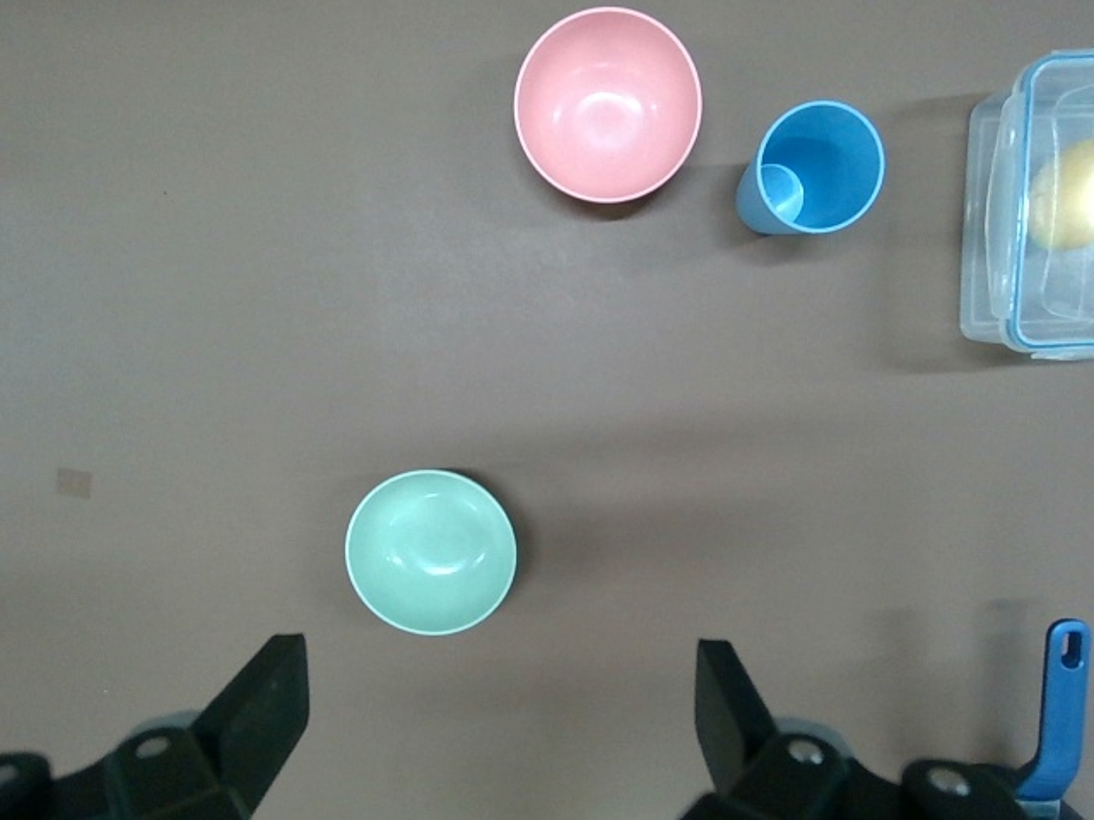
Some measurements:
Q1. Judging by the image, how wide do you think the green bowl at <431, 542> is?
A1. 5.3 inches

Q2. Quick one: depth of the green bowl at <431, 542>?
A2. 22.3 inches

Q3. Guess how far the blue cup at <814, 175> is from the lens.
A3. 19.8 inches

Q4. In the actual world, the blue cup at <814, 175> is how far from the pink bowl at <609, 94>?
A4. 6.7 inches

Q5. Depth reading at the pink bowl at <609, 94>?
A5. 20.1 inches

